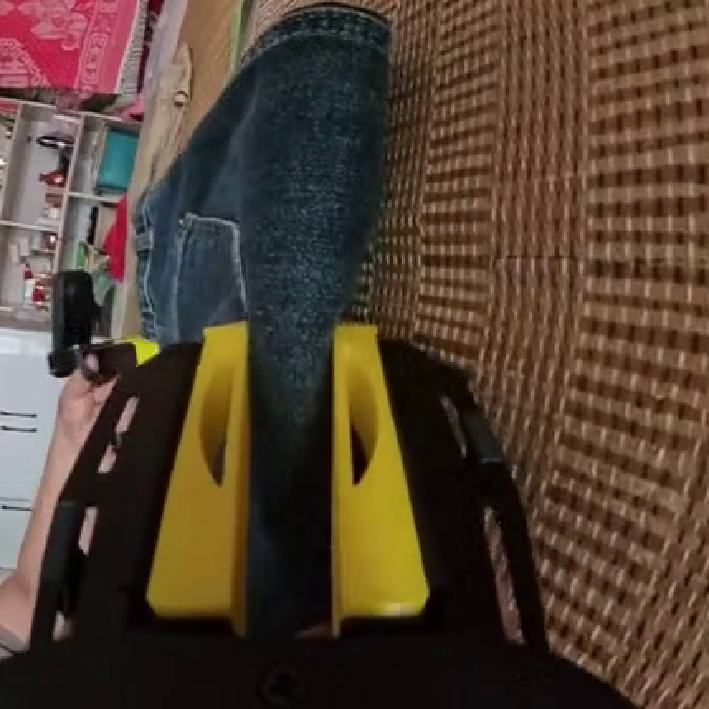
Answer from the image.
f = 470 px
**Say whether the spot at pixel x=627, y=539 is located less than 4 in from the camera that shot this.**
No

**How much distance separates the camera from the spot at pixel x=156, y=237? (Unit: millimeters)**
525 mm

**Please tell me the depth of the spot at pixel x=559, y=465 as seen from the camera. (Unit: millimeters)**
171 mm

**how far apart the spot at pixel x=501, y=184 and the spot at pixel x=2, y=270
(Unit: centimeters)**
398.8 cm

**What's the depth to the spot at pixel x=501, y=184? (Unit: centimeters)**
20.0 cm

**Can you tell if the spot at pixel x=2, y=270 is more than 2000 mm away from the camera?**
Yes

